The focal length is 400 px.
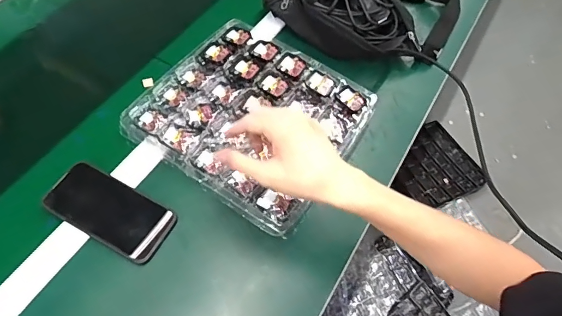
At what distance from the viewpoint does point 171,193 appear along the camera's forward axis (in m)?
0.542

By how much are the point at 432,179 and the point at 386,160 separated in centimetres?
82.3

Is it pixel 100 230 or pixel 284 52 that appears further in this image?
pixel 284 52

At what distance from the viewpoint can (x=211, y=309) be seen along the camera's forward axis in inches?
19.22

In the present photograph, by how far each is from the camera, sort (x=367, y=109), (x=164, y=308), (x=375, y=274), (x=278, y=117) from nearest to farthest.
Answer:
(x=278, y=117) → (x=164, y=308) → (x=367, y=109) → (x=375, y=274)

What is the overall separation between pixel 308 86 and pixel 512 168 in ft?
4.040

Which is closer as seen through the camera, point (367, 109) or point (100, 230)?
point (100, 230)

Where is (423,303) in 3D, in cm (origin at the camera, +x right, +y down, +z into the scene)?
(38.6, 39.4, 109.1)

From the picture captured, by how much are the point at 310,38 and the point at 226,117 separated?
243 mm

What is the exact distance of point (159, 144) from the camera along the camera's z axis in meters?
0.570

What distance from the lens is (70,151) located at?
560 millimetres

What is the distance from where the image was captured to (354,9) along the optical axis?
69.2 centimetres

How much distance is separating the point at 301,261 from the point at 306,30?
16.19 inches

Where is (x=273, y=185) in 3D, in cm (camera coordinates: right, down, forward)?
(-0.8, 2.9, 42.8)

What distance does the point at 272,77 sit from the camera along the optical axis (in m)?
0.614

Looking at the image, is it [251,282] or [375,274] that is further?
[375,274]

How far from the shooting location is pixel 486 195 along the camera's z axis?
1307mm

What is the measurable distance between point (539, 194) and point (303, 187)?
1.490 metres

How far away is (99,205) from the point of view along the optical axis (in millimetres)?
529

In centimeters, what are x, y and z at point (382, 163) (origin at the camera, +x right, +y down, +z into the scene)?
(15.4, 0.9, 61.3)

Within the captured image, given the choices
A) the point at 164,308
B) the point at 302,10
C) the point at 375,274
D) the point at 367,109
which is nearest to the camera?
the point at 164,308

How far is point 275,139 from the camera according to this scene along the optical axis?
1.408 ft

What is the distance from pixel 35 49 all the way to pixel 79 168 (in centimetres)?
89.5
